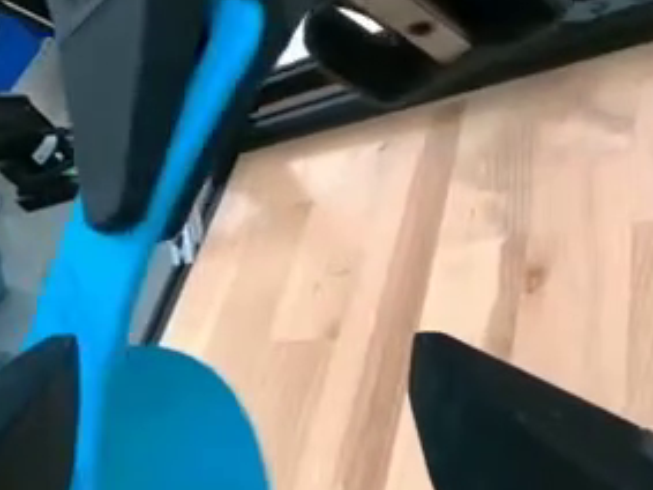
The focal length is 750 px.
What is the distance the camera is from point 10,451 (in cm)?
6.9

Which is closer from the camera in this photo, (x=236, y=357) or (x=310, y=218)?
(x=236, y=357)

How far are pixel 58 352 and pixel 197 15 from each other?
0.178 feet

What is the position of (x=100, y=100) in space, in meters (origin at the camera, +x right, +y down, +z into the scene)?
(-0.035, -0.022, 0.111)

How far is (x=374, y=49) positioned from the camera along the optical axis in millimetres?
208

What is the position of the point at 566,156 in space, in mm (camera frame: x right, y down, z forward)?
(119, -46, 415)

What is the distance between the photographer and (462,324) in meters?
0.38

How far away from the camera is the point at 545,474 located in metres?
0.08

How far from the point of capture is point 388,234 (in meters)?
0.45

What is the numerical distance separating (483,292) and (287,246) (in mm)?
143

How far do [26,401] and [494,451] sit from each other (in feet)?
0.17

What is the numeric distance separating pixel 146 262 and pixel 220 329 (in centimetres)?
36.1

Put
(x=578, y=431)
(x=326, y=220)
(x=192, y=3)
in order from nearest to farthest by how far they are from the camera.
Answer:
(x=578, y=431), (x=192, y=3), (x=326, y=220)

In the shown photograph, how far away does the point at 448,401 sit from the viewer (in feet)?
0.32

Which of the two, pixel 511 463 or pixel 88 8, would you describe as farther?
pixel 88 8

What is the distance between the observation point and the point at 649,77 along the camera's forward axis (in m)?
0.42

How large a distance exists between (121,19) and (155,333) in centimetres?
40.5

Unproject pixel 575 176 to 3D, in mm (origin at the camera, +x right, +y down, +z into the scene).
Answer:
(120, -34, 402)

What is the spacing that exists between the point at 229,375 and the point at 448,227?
14.7 cm

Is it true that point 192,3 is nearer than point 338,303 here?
Yes

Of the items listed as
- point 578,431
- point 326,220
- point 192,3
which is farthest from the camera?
point 326,220

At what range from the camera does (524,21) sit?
0.18 metres

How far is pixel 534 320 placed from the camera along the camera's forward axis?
0.36 meters
